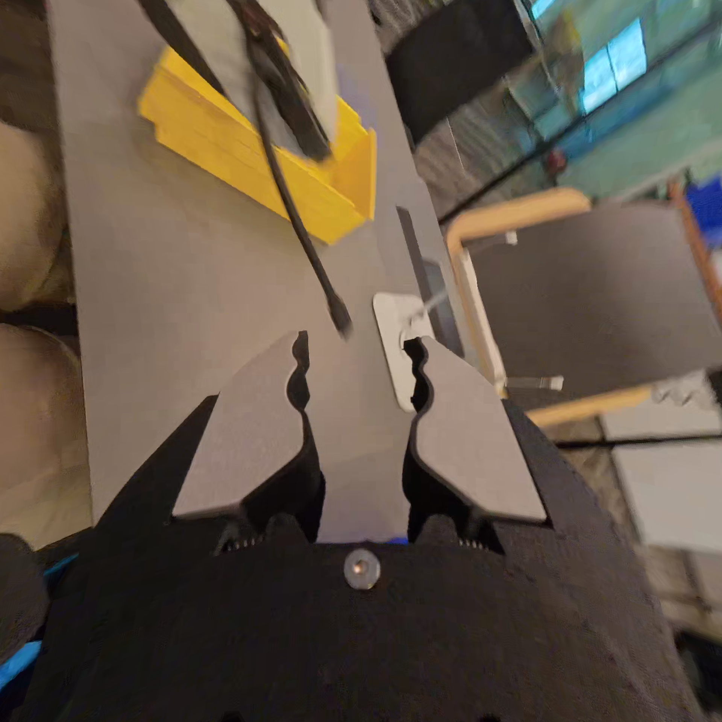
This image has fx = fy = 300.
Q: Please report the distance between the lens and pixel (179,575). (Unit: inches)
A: 2.0 in
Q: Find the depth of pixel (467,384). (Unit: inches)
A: 3.8 in
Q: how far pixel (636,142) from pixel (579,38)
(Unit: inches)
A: 67.7 in
